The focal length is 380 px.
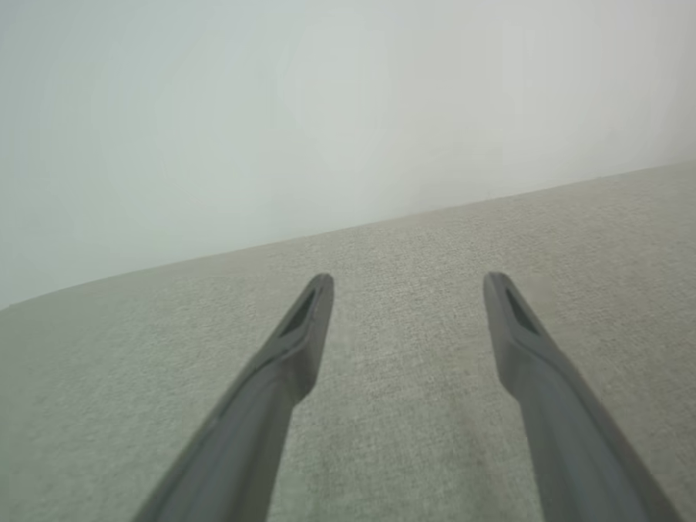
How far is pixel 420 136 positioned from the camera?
49.6 cm

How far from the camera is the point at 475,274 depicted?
235 mm

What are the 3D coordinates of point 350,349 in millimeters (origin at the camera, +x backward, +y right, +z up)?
(-201, 1, -47)

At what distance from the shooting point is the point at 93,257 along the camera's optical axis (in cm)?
55.4

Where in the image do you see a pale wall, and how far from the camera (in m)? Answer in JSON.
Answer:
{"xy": [297, 97], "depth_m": 0.471}

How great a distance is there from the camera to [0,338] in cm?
32.1

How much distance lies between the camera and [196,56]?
449 mm

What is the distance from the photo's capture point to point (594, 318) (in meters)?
0.177

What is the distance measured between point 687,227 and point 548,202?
0.365 feet

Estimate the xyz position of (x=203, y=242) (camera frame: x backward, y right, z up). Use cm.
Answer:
(-55.1, -19.8, 2.5)

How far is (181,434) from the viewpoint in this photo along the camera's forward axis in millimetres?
180

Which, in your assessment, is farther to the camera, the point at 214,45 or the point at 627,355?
the point at 214,45

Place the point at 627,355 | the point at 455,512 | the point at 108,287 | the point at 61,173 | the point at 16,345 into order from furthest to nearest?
the point at 61,173 > the point at 108,287 > the point at 16,345 > the point at 627,355 > the point at 455,512

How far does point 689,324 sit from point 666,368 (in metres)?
0.037

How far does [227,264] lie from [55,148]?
320 mm

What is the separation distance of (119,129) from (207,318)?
0.340 meters

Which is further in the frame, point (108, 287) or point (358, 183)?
point (358, 183)

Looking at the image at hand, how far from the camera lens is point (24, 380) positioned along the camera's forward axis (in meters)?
0.254
